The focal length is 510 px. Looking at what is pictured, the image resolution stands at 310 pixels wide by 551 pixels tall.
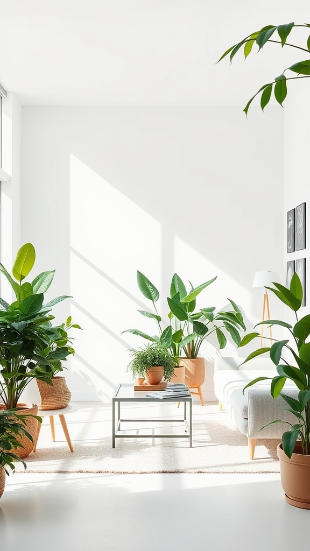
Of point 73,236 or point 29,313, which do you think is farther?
point 73,236

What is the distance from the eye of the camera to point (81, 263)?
18.8 feet

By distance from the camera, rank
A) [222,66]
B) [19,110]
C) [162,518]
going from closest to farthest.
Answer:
[162,518], [222,66], [19,110]

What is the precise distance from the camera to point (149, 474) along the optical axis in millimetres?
3242

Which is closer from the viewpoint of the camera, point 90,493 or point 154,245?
point 90,493

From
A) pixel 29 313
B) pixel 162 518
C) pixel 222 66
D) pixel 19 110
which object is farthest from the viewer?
pixel 19 110

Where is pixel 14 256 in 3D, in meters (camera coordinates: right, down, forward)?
(-1.51, -0.21, 5.45)

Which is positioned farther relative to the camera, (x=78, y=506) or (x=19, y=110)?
(x=19, y=110)

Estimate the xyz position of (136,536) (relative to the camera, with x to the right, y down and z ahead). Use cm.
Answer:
(-9, 123, 239)

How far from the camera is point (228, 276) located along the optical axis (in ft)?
18.8

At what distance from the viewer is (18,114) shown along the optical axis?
562 centimetres

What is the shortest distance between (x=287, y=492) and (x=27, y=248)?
2268 millimetres

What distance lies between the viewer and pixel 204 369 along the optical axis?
5270 millimetres

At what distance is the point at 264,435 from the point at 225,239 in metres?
2.78

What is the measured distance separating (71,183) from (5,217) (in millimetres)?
858

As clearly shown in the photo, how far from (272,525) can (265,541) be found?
0.17 m

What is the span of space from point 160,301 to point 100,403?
131 centimetres

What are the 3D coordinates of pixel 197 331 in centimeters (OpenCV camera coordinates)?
(42, 55, 497)

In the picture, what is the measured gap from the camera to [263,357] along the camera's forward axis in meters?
5.14

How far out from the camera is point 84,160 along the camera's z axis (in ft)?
18.9

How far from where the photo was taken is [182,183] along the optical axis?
227 inches

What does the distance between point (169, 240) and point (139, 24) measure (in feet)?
7.81

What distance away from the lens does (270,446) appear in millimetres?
3832
